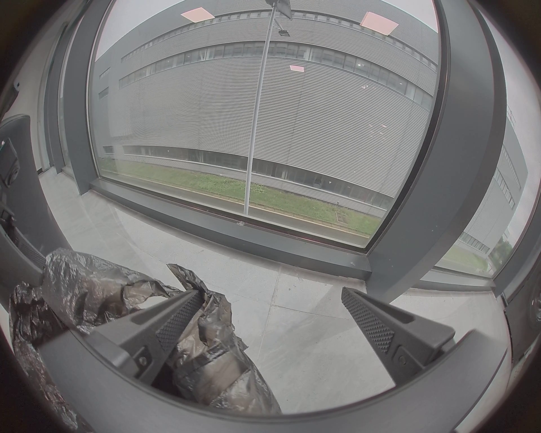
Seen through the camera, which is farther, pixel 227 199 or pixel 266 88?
pixel 227 199

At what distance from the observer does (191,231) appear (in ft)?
1.338

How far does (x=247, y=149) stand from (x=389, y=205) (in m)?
0.403

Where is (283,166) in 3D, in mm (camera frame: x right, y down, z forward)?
(33, -125, 344)

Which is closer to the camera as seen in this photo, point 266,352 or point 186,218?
point 266,352

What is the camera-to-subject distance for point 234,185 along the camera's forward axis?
40.1 cm

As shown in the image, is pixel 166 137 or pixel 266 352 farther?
pixel 166 137

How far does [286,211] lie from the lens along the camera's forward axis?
410 mm

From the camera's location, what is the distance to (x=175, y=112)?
31.2 centimetres

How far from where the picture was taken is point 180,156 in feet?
1.262

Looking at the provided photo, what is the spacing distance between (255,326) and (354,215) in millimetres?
363

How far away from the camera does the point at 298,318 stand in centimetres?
27.2

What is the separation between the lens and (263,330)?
245 mm

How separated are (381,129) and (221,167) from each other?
1.343 ft

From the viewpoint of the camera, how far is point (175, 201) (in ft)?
1.510

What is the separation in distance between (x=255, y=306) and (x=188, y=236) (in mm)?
283

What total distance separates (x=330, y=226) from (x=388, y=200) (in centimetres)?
17.6

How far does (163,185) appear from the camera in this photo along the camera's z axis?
1.498ft

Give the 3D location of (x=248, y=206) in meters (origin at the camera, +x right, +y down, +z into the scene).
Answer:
(-0.063, -0.032, 0.429)

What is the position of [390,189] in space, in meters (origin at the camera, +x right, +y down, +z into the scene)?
(0.309, -0.071, 0.304)

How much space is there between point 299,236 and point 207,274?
10.53 inches
